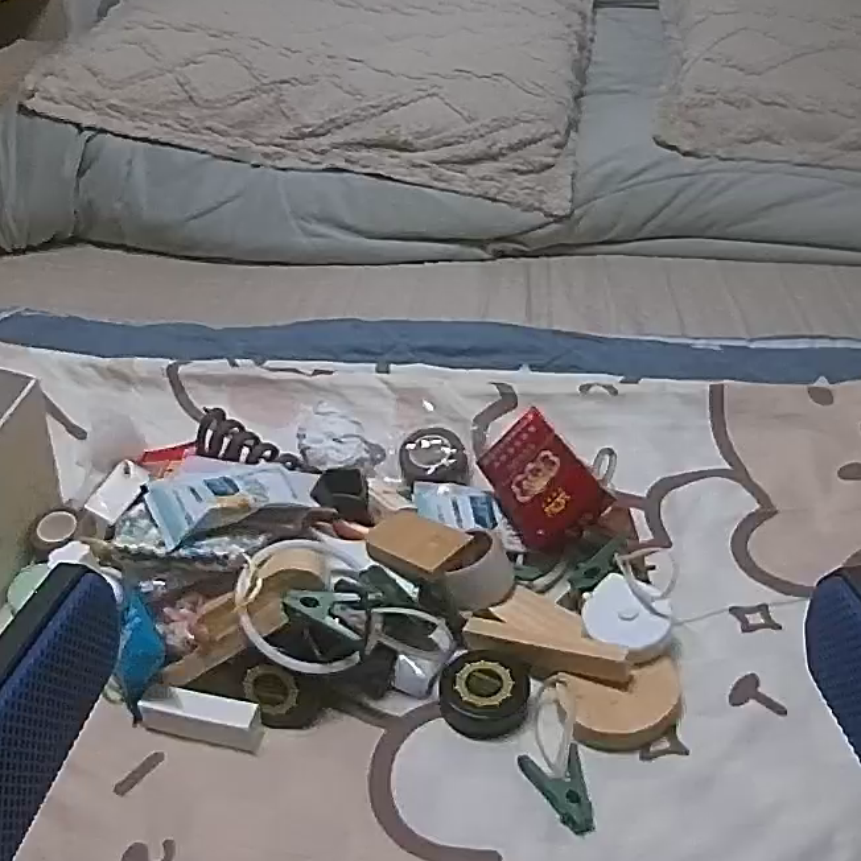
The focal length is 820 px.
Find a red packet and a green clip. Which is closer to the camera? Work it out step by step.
Red packet: pixel (542, 493), depth ~ 49.5 cm
Green clip: pixel (563, 790), depth ~ 35.3 cm
Compare the depths: 35.3 < 49.5
Closer: green clip
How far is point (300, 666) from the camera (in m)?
0.386
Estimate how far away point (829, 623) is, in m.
0.098
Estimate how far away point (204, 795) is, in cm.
35.1
